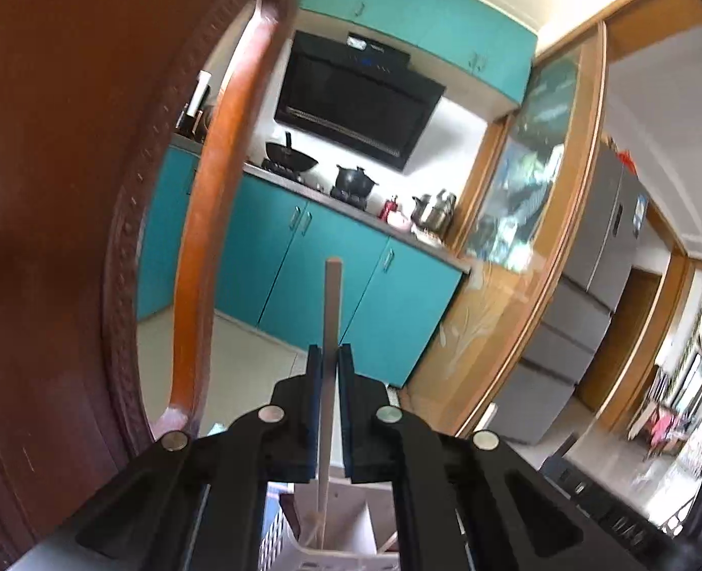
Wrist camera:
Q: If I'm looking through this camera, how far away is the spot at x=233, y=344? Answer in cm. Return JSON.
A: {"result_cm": 139.9}
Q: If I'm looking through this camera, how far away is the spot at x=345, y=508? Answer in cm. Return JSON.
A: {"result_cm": 21.5}
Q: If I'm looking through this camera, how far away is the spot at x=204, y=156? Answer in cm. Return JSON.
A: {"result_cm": 22.0}
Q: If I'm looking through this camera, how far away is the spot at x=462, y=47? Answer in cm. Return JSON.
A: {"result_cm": 131.9}
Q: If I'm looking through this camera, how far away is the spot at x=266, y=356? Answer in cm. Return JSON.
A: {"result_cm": 145.4}
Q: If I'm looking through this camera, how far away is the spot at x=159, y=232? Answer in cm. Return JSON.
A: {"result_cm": 100.6}
